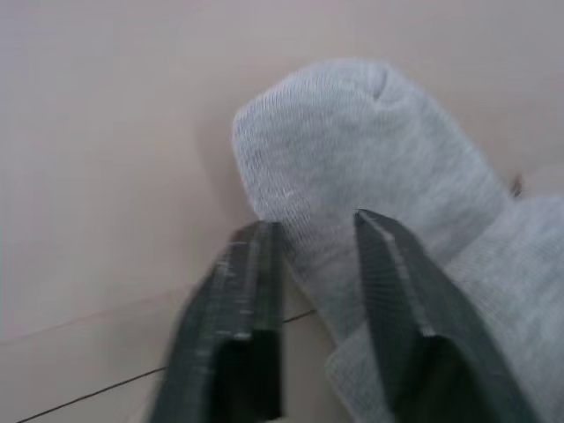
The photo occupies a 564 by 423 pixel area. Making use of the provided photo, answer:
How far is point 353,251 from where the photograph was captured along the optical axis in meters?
0.11

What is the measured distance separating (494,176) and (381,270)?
7.4 cm

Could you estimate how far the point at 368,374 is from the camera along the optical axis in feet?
0.28

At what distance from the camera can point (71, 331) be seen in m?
0.11

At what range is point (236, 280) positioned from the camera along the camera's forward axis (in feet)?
0.23

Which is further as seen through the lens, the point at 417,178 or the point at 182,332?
the point at 417,178

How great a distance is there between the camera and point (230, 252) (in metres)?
0.08

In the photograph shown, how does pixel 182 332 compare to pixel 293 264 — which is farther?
pixel 293 264

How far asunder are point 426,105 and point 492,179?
0.04 m

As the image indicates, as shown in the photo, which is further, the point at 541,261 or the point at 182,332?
the point at 541,261

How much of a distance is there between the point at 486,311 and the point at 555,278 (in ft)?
0.07

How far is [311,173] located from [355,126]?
0.02 metres

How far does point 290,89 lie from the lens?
0.10 metres

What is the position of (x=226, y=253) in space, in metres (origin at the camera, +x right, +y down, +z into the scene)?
(-0.012, 0.010, 0.078)

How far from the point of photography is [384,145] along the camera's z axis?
0.364 feet

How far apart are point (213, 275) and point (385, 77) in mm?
87

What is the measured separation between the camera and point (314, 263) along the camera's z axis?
105 millimetres

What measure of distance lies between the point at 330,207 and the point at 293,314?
0.03 meters

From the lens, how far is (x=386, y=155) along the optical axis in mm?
111

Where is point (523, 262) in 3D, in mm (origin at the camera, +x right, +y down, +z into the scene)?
(66, 15, 93)

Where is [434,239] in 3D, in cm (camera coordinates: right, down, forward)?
(5.0, 1.0, 11.2)
